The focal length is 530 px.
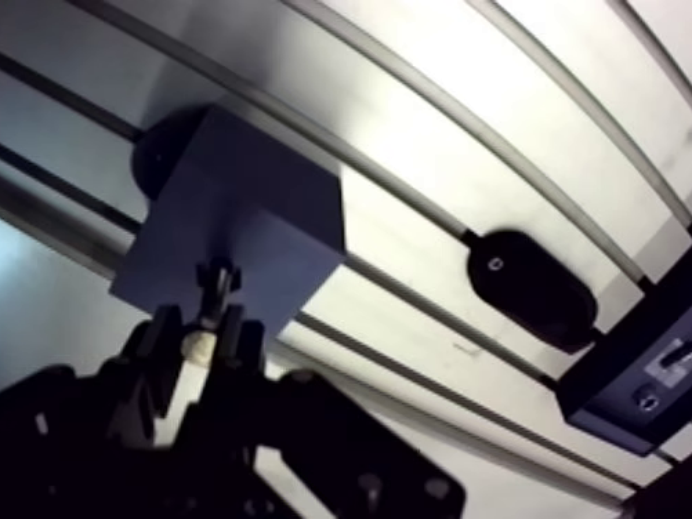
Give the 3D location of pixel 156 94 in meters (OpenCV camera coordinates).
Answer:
(-0.089, -0.080, 0.234)

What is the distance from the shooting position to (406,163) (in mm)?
261

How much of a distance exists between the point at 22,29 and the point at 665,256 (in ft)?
1.284

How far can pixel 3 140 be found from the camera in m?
0.239

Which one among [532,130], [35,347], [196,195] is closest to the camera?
[196,195]

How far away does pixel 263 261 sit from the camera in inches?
8.14

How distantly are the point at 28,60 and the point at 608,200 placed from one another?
1.049 feet

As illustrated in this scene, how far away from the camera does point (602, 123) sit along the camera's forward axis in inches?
10.15

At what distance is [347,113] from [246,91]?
0.162 feet

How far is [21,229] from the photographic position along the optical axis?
0.257m

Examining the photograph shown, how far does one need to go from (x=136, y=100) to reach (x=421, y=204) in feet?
0.517

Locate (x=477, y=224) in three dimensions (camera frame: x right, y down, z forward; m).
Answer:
(0.071, -0.019, 0.282)

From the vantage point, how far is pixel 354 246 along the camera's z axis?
0.941ft

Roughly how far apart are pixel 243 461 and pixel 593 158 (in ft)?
0.801

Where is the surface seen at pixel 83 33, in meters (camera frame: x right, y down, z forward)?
(-0.122, -0.109, 0.213)

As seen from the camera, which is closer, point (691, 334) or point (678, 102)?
point (678, 102)

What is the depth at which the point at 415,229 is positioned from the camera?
0.283 meters

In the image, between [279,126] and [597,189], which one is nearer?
[279,126]

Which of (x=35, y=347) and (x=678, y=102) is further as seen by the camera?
(x=35, y=347)

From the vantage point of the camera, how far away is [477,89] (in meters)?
0.240

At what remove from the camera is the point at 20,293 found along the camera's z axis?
0.282 m

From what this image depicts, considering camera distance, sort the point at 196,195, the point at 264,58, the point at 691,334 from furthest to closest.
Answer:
the point at 691,334
the point at 264,58
the point at 196,195

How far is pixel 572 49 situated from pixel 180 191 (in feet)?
0.635
